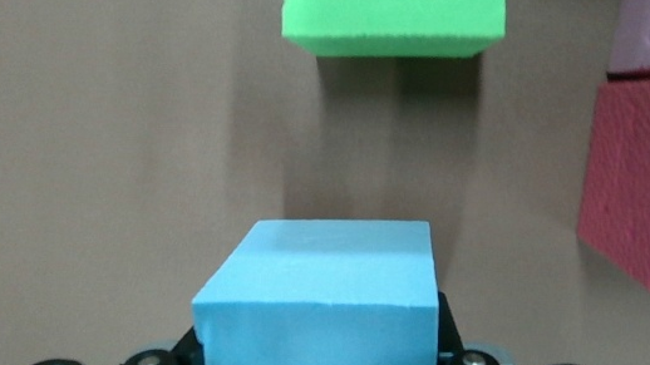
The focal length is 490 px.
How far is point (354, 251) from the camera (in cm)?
14.2
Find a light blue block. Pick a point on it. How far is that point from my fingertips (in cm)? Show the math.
Where the fingertips would meet: pixel (331, 332), depth ≈ 16.4 cm
Light blue block: pixel (316, 317), depth ≈ 11.3 cm
Ahead = object depth - fingertip depth = 11.3 - 16.4 = -5.1 cm
Right of the fingertips ≈ 0.0 cm
Down from the fingertips ≈ -2.3 cm
Straight-line distance = sqrt(ahead^2 + right^2 + down^2) = sqrt((-5.1)^2 + 0.0^2 + (-2.3)^2) = 5.6 cm
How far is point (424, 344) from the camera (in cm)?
11.3
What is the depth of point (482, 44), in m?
0.14
